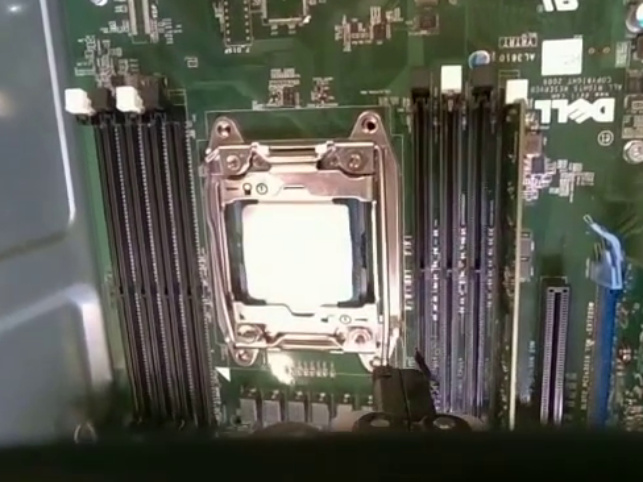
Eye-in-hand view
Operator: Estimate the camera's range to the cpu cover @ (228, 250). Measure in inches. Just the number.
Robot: 8.2
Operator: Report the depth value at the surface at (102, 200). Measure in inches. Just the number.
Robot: 8.5
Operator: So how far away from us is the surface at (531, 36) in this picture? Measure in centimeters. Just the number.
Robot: 17.1
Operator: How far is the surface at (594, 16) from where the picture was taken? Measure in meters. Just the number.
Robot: 0.165
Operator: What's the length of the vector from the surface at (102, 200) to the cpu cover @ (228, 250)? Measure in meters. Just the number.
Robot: 0.057
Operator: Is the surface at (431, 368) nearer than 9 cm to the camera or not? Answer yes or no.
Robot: no
